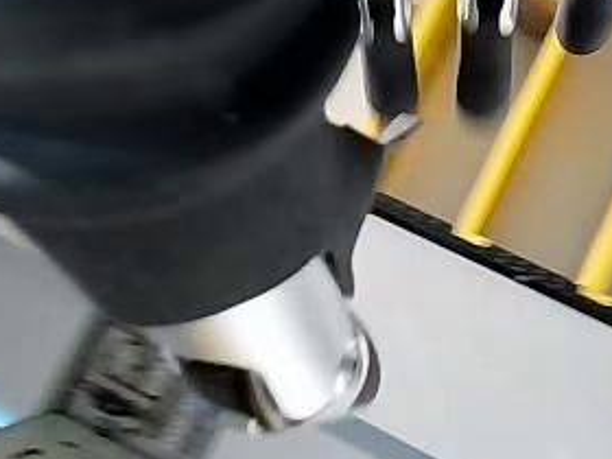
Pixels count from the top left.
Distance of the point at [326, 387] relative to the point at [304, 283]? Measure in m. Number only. 0.032
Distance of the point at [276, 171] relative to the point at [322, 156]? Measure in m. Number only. 0.008
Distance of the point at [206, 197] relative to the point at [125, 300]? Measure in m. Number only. 0.023
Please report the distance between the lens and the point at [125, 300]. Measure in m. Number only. 0.085
